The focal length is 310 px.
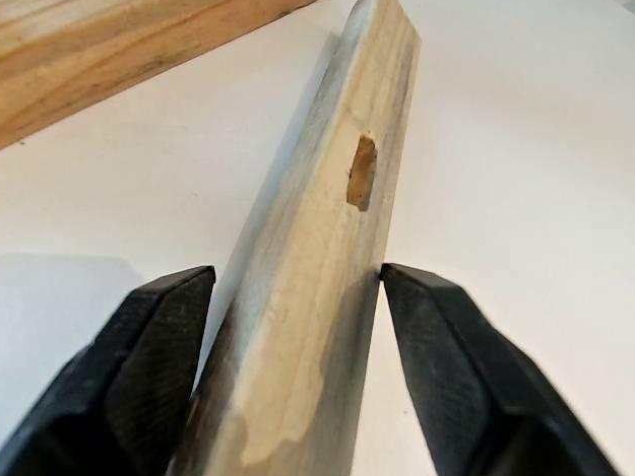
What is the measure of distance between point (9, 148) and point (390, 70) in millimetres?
154

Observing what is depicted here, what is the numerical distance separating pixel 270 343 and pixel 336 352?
0.022 m

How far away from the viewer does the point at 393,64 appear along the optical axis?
0.488 ft

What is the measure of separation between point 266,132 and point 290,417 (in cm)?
12.0

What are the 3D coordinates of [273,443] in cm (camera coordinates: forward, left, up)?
(6.4, 0.9, -4.4)

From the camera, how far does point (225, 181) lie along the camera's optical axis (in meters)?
0.127

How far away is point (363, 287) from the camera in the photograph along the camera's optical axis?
0.097 meters

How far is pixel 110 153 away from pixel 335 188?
8.8 cm

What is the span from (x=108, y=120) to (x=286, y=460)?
0.442 feet

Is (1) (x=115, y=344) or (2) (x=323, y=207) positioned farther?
(2) (x=323, y=207)

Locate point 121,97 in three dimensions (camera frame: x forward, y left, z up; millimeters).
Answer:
(129, 82, 58)

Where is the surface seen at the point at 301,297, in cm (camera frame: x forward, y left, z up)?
(7.9, 0.4, -1.6)

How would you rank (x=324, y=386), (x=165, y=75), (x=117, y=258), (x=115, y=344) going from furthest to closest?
(x=165, y=75) → (x=117, y=258) → (x=324, y=386) → (x=115, y=344)

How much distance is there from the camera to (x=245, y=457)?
0.060 meters

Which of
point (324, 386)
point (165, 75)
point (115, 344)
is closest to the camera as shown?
point (115, 344)

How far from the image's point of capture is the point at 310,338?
0.254ft

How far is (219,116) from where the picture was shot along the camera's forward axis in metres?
0.141

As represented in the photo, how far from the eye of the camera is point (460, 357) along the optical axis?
0.058m

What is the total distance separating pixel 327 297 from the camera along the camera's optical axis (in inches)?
3.34

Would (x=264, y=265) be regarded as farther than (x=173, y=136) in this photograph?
No

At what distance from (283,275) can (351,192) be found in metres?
0.042

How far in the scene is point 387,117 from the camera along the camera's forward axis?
134 mm

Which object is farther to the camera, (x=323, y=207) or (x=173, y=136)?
(x=173, y=136)
